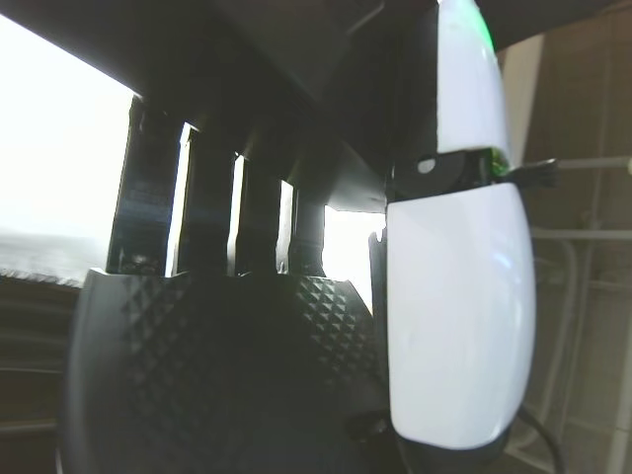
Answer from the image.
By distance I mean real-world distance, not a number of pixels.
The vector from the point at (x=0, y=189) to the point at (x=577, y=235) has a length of 2272 millimeters.
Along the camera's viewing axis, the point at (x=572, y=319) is 1748 millimeters out.
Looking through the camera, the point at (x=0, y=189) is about 256 millimeters away.
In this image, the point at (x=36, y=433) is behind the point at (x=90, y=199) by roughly 77 millimeters.
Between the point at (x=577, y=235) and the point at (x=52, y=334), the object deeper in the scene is the point at (x=577, y=235).
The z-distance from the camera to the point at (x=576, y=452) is 1649 millimeters.
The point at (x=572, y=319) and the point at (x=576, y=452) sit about 742 millimeters from each other.
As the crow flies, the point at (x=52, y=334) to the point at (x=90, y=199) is 148 millimeters.
